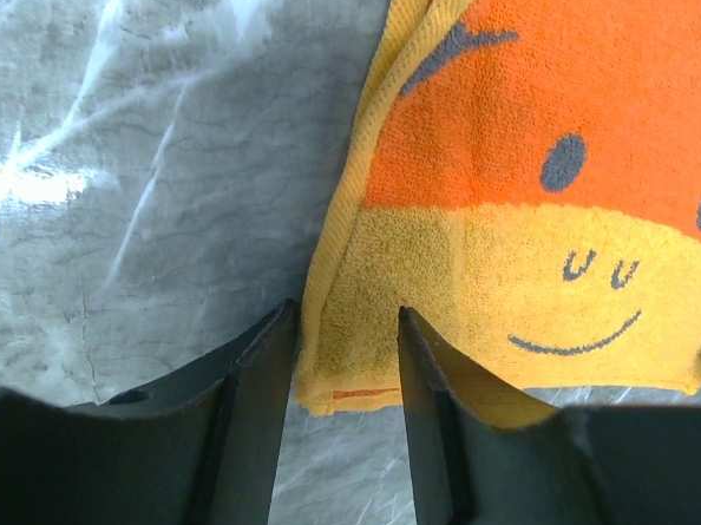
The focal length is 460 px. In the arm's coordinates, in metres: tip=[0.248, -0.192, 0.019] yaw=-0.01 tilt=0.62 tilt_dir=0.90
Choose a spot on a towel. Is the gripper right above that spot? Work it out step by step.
Towel: pixel (537, 195)
Going straight down, the gripper lands at: (342, 310)
Gap right in the image ≈ 0.073 m
Gap up in the image ≈ 0.033 m
Image right, in the arm's axes = (cos(yaw), sin(yaw)) = (cos(-0.01), sin(-0.01)) = (1.000, -0.010)
Image up, in the arm's axes = (-sin(yaw), cos(yaw)) = (0.010, 1.000)
Move = gap right × image right + gap up × image up = 0.073 × (1.000, -0.010) + 0.033 × (0.010, 1.000) = (0.073, 0.032) m
Goal = tip + move = (0.248, -0.192) + (0.073, 0.032) = (0.321, -0.160) m
Length of the move = √(0.073² + 0.032²) = 0.080 m
Lined up (within 0.02 m)? 0.080 ≥ 0.02, so no
